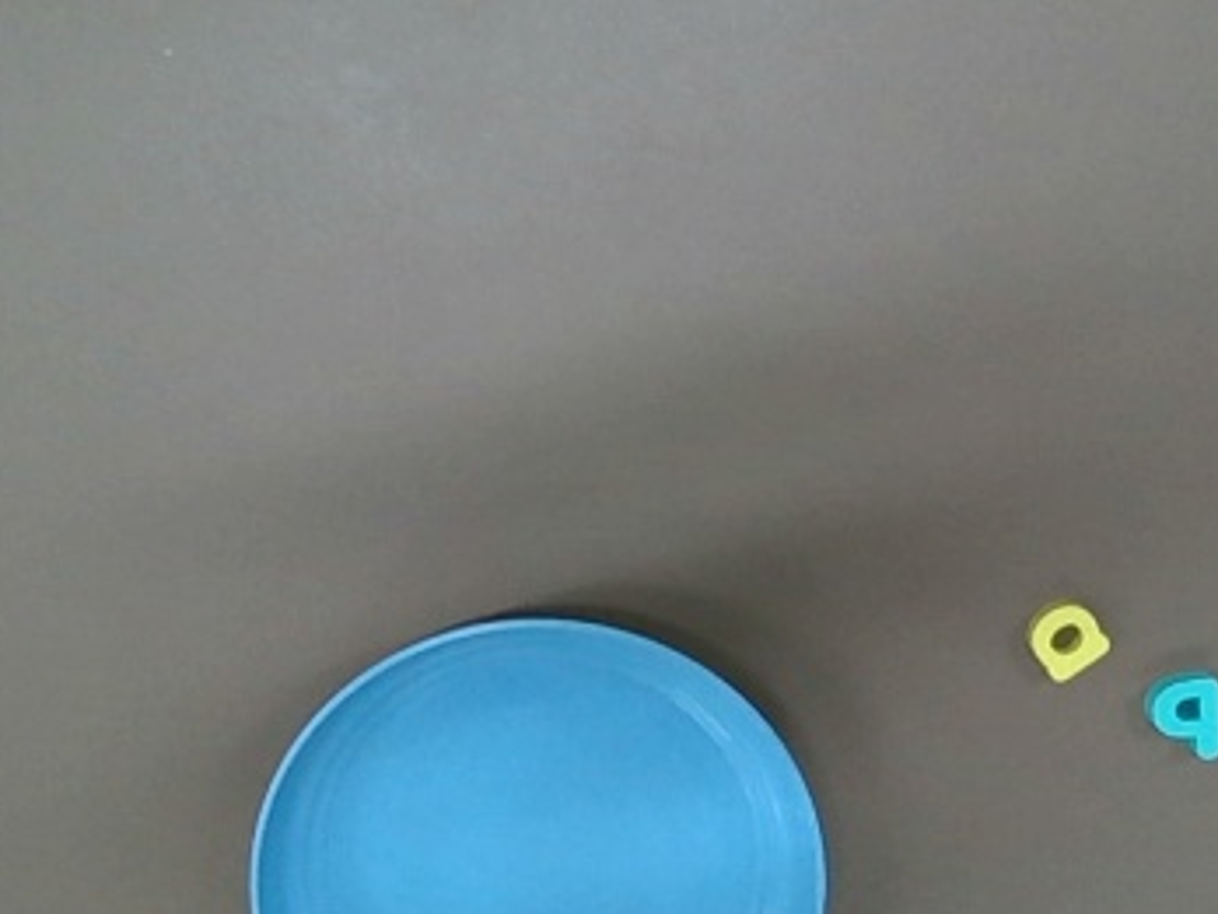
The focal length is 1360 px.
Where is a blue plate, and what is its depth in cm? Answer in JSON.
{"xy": [544, 859], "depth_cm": 48.4}
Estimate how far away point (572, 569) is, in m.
0.471
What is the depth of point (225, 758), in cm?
47.9
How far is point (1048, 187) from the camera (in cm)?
45.3
